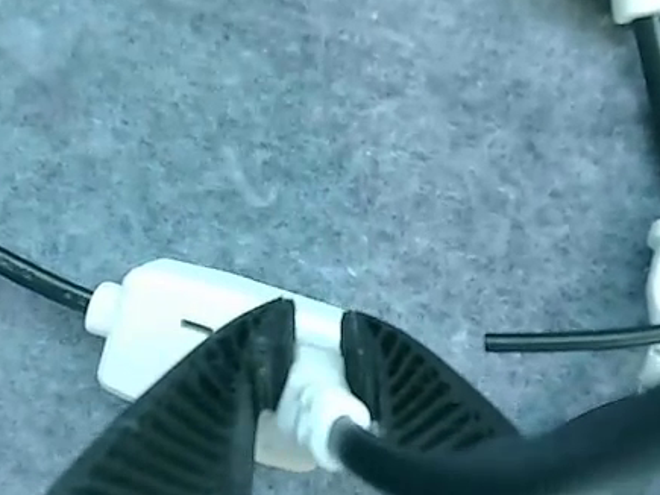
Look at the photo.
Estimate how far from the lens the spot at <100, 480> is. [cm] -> about 8.9cm
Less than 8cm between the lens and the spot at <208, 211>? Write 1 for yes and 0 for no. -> 0
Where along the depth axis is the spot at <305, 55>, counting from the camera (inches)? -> about 6.7in
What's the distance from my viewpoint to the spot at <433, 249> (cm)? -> about 17.7cm
